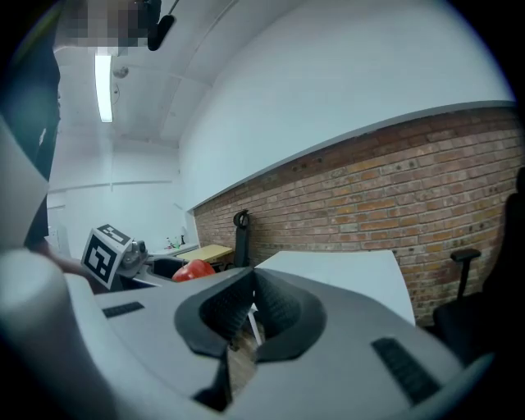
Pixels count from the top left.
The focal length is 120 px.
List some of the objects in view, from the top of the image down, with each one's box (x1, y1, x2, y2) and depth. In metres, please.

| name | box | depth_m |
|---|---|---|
| black office chair | [212, 209, 249, 272] | 1.110 |
| yellow wooden table | [176, 244, 233, 262] | 1.340 |
| black office chair | [150, 257, 185, 280] | 0.196 |
| red object | [172, 259, 215, 282] | 0.176 |

